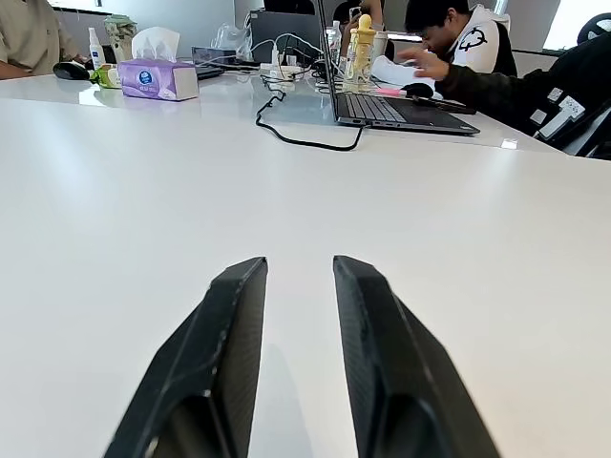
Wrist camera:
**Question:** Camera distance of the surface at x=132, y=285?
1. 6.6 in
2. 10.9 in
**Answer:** 1.

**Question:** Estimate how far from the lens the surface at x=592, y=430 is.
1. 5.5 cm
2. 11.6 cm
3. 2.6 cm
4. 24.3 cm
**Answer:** 2.

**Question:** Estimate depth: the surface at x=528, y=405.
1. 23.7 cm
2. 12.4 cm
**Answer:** 2.

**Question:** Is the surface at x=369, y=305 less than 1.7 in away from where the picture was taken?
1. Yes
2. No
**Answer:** 2.

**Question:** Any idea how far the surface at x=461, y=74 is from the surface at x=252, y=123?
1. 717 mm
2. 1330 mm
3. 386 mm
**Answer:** 1.

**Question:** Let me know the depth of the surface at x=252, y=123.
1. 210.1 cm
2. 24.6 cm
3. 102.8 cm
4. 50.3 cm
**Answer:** 4.

